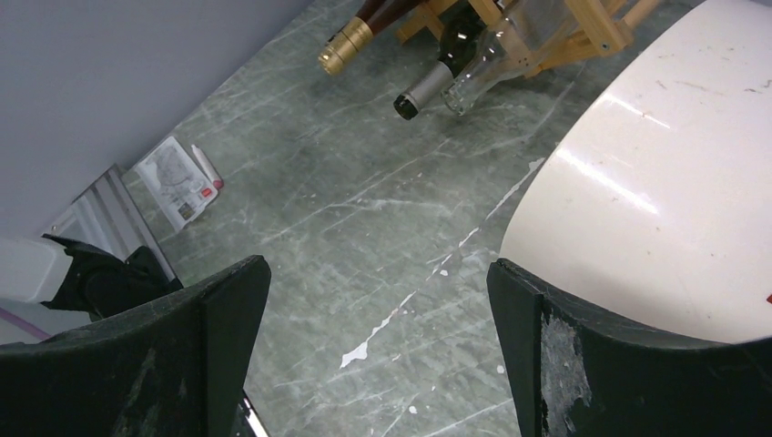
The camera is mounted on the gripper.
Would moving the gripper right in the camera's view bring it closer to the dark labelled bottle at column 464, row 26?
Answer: yes
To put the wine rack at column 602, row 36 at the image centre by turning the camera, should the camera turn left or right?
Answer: right
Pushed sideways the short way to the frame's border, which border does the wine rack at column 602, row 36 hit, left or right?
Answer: right
